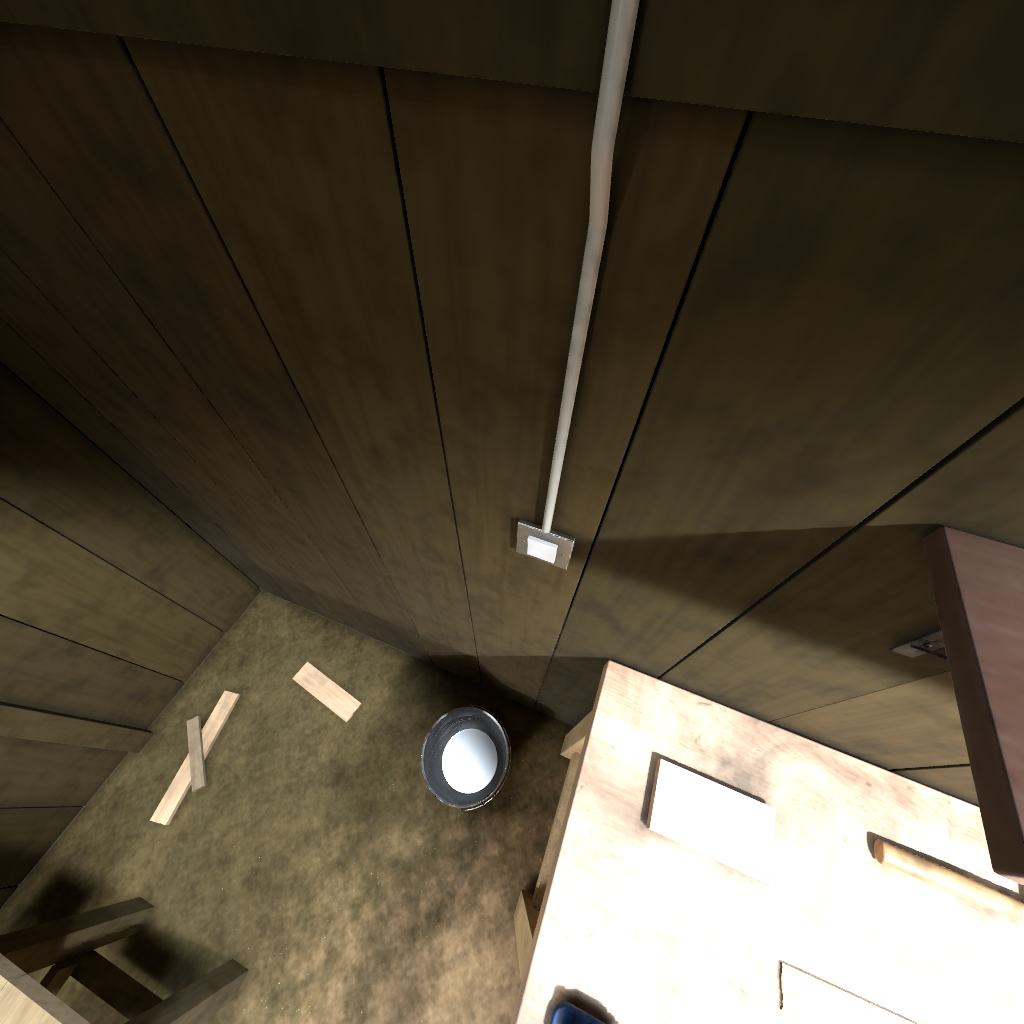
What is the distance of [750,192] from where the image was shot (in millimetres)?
233

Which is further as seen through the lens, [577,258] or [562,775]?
[562,775]

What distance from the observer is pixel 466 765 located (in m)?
1.497

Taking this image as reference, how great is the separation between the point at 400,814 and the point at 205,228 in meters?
1.671

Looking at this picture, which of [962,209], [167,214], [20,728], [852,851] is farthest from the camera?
[20,728]

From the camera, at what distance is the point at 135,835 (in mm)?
1364

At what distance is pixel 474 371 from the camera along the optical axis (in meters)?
0.411

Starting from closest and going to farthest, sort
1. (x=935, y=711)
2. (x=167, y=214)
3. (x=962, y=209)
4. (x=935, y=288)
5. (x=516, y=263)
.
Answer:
(x=962, y=209), (x=935, y=288), (x=516, y=263), (x=167, y=214), (x=935, y=711)

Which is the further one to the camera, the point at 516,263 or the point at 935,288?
the point at 516,263

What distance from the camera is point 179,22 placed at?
255 millimetres

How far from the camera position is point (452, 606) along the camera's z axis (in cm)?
101.8

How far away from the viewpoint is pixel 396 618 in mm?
1331

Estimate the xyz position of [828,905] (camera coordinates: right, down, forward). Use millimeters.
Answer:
(508, 632, 655)

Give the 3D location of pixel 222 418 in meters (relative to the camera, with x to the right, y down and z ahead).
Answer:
(-0.499, -0.161, 0.703)

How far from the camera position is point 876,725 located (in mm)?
662

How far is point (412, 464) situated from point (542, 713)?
4.458 feet

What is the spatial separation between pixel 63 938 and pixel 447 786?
976mm

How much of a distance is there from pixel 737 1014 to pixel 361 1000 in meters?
1.167

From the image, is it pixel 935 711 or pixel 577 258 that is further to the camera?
pixel 935 711

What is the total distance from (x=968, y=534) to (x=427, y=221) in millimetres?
504

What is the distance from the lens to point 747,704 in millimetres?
788

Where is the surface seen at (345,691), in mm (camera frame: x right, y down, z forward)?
(-663, 715, 1624)

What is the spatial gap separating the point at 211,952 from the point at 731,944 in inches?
59.46
